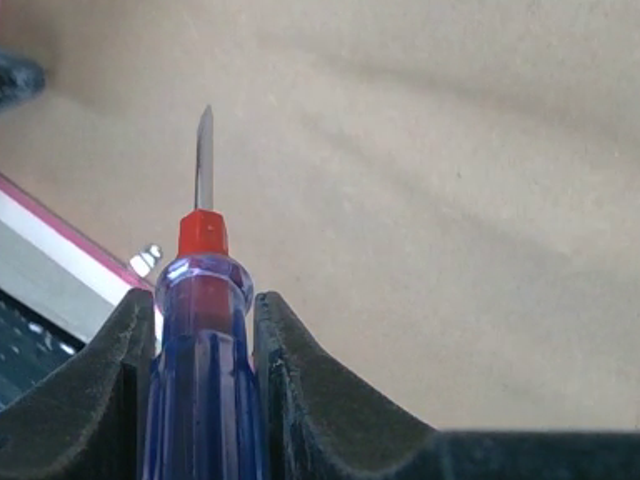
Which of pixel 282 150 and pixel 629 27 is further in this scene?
pixel 282 150

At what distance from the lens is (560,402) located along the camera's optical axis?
0.25 meters

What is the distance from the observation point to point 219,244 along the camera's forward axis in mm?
161

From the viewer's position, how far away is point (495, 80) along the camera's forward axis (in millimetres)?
231

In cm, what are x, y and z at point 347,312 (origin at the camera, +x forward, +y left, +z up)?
(27.3, -0.9, -2.7)

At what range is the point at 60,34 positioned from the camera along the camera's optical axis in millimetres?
284

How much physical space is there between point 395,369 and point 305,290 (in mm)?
43

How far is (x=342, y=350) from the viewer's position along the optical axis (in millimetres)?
278

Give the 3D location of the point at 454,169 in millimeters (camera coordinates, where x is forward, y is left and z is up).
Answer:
(244, -42, 23)

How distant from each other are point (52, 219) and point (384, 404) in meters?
0.26

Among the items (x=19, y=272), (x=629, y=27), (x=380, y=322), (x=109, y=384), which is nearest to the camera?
(x=109, y=384)

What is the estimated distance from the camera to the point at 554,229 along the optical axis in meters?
0.24

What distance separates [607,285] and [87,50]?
0.21 metres

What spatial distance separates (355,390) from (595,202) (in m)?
0.16

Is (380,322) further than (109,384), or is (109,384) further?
(380,322)

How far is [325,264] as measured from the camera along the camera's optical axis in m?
0.27

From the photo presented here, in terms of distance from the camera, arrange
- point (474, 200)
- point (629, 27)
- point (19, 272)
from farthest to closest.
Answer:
1. point (19, 272)
2. point (474, 200)
3. point (629, 27)

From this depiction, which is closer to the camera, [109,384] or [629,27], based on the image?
[109,384]

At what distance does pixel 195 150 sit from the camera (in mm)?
276

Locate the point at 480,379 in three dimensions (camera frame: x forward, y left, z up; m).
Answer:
(0.261, -0.054, -0.048)

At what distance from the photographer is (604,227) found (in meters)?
0.23

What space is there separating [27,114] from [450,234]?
18.7cm

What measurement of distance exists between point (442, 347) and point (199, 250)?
131 millimetres
